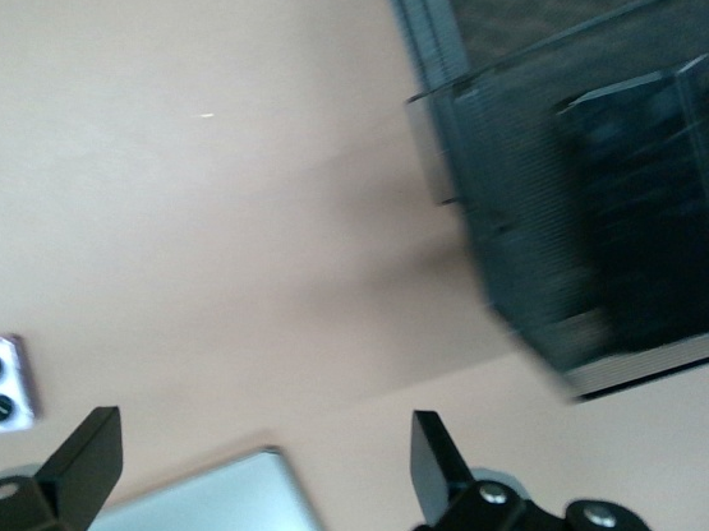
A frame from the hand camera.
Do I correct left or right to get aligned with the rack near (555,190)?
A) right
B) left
A) right
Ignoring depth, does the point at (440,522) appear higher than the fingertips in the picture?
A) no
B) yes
A) no
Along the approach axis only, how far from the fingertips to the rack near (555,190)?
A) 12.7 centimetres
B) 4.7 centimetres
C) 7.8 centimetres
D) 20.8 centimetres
A) 12.7 centimetres
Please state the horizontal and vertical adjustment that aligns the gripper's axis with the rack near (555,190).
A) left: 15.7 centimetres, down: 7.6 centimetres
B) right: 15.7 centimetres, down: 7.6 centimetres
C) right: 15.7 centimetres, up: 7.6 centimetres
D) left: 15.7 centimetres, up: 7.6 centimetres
C) right: 15.7 centimetres, up: 7.6 centimetres
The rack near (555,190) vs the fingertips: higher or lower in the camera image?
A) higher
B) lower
A) higher
